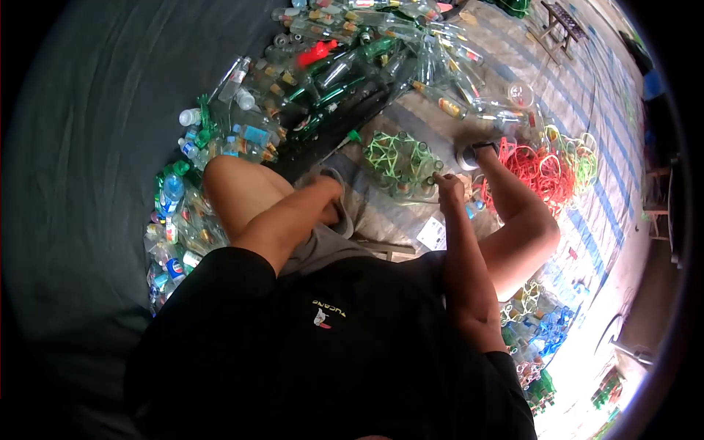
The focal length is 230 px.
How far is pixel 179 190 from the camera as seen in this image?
2.536ft

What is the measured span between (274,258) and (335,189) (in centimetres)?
32.1

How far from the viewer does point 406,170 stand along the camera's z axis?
69.2 centimetres

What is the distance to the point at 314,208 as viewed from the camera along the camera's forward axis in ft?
1.509

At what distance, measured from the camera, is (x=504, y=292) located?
1.211 feet

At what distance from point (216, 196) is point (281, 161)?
1.876 ft

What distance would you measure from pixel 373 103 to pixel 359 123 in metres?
0.109

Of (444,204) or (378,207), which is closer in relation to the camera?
(444,204)

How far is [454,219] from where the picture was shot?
0.450 meters

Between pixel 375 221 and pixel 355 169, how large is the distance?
21.3cm

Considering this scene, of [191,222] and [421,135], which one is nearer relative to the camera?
[421,135]

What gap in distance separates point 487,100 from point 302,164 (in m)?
0.818

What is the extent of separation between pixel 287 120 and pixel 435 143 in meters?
0.643

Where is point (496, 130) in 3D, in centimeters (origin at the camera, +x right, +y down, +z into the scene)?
(65.0, -34.1, 74.2)

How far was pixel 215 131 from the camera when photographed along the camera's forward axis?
30.68 inches

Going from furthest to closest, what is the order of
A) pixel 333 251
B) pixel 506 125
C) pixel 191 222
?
pixel 191 222 → pixel 506 125 → pixel 333 251

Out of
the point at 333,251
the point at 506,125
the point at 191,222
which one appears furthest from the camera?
the point at 191,222

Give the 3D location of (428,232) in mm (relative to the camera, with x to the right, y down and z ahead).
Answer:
(320, 81, 793)

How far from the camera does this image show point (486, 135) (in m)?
0.758

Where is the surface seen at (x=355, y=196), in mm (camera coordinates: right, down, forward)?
(51, -54, 854)

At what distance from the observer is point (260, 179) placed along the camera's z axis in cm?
44.9

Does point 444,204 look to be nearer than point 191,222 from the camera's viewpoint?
Yes

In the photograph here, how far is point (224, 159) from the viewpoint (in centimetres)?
40.7
